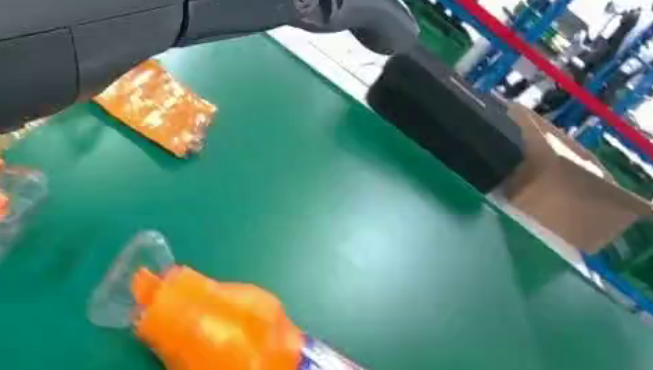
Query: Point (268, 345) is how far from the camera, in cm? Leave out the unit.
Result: 30.2
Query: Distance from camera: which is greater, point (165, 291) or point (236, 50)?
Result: point (236, 50)
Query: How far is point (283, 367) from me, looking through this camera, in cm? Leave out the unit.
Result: 30.1
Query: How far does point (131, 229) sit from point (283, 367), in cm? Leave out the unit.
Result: 15.3
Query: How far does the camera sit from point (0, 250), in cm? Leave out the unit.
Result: 30.9
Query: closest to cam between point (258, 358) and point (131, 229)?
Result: point (258, 358)
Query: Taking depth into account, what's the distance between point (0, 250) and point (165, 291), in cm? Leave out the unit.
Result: 9.7
